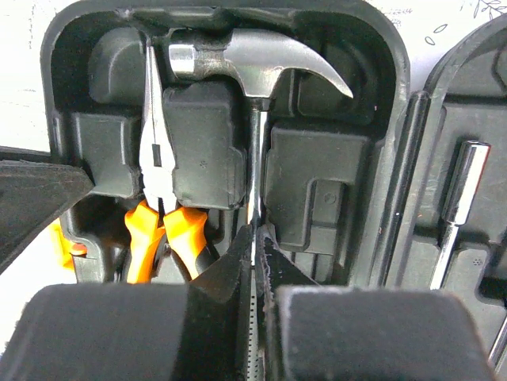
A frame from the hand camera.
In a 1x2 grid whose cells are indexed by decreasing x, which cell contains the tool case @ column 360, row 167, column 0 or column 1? Column 0.
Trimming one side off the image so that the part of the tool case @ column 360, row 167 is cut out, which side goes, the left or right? Right.
